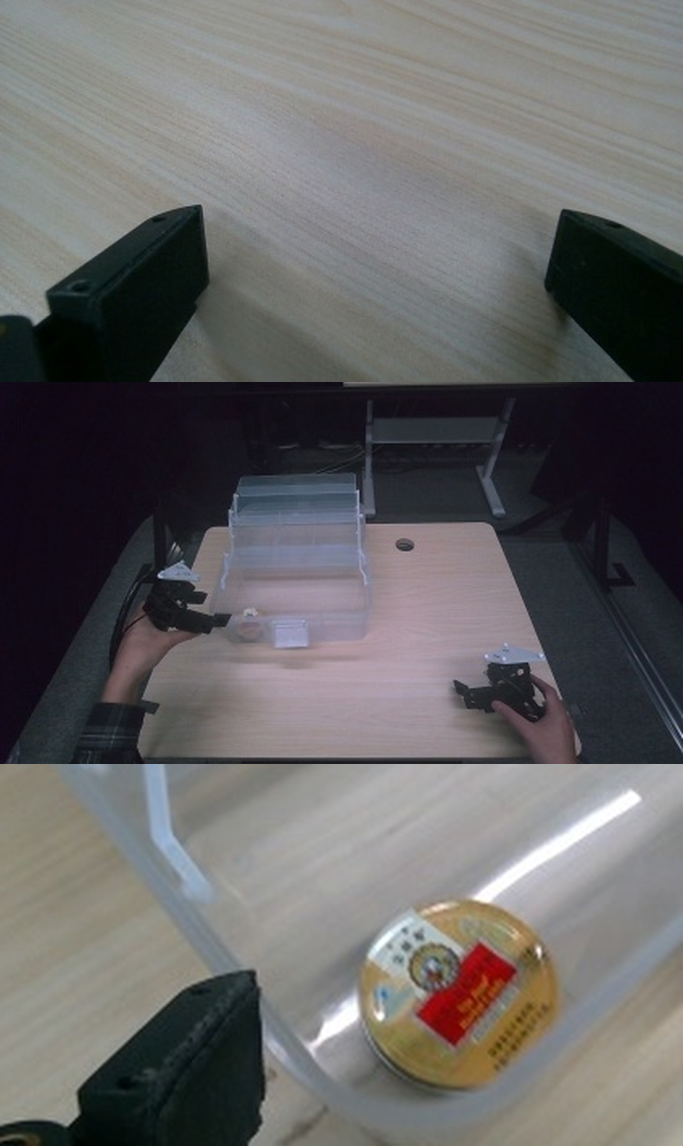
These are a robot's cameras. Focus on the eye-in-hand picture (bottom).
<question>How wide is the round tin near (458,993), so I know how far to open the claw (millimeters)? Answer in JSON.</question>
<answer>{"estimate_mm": 70}</answer>
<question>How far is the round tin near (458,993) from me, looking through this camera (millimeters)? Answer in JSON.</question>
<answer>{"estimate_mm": 215}</answer>
